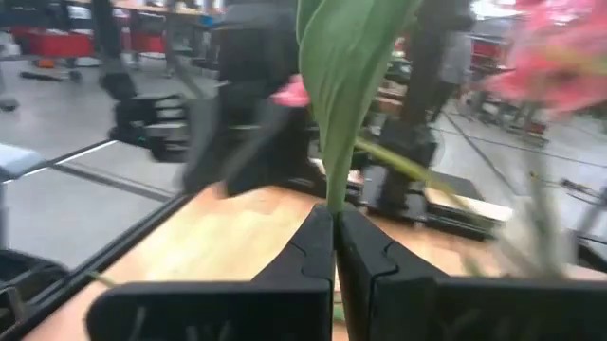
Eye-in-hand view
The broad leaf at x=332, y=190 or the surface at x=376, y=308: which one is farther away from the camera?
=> Out of the broad leaf at x=332, y=190 and the surface at x=376, y=308, the one further from the camera is the broad leaf at x=332, y=190.
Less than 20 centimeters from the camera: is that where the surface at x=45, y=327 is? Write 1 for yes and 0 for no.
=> 0
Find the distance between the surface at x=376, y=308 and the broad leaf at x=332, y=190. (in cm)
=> Measured point to point, the surface at x=376, y=308 and the broad leaf at x=332, y=190 are 5.1 centimeters apart.
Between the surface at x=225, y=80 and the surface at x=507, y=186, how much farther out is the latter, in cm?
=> From the camera, the surface at x=507, y=186 is more distant than the surface at x=225, y=80 by 268.1 centimeters.
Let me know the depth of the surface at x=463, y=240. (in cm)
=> The surface at x=463, y=240 has a depth from the camera of 56.1 centimeters.
